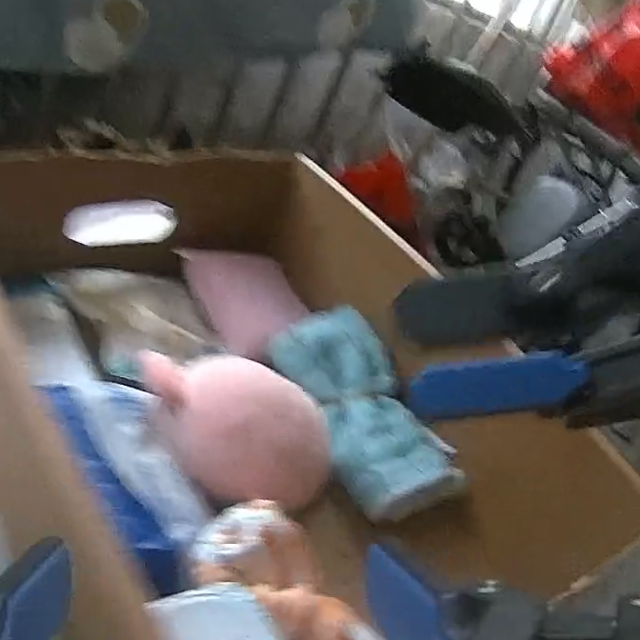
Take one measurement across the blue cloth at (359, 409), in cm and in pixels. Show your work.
Actual size ≈ 14.2 cm
Edges: (304, 320), (420, 508)
Size in pixels = √((420 - 304)² + (508 - 320)²) = 221 px
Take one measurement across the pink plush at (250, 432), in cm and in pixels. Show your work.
Actual size ≈ 9.2 cm
Edges: (160, 428), (327, 437)
Size in pixels = √((327 - 160)² + (437 - 428)²) = 167 px
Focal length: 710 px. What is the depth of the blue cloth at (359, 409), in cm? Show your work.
Distance = focal length × actual size / size in pixels = 710 × 14.2 / 221 = 45.6 cm
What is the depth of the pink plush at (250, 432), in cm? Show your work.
Distance = focal length × actual size / size in pixels = 710 × 9.2 / 167 = 39.1 cm
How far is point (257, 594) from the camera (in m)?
0.300
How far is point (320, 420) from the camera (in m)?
0.391
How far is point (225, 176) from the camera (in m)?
0.507
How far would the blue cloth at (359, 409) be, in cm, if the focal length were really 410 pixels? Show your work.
Distance = focal length × actual size / size in pixels = 410 × 14.2 / 221 = 26.3 cm
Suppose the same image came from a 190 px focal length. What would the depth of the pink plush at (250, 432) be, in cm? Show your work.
Distance = focal length × actual size / size in pixels = 190 × 9.2 / 167 = 10.5 cm
